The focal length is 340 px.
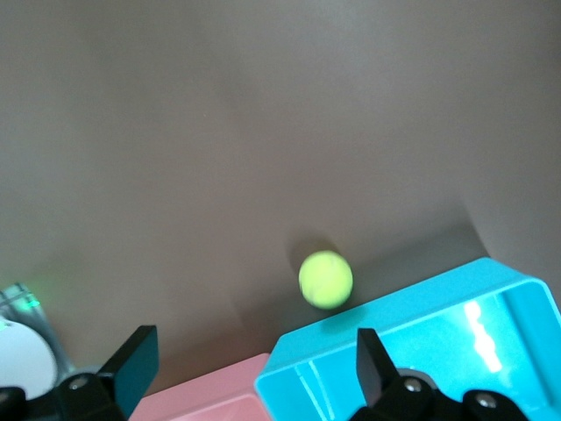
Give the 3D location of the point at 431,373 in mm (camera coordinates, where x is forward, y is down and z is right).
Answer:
(456, 219, 202)

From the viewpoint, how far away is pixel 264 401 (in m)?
0.38

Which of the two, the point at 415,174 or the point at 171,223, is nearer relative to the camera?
the point at 415,174

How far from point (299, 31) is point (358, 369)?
377mm

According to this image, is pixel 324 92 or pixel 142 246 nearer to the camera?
pixel 324 92

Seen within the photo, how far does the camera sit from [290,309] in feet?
1.53

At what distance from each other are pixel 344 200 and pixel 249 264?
15.5 centimetres

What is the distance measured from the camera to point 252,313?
47.7cm

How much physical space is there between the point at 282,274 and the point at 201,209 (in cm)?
14.1

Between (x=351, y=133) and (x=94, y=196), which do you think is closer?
(x=351, y=133)

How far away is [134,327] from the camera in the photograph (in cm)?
51.3

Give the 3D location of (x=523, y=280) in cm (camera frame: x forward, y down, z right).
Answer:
(31.9, 6.5, 22.9)

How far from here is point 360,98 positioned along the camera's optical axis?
40.0cm

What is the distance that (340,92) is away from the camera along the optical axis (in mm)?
402

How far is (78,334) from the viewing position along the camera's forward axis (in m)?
0.53

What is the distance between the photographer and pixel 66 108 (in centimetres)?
46.0

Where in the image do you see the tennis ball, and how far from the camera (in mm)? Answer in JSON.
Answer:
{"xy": [325, 280], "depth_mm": 417}

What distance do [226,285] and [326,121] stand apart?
258mm
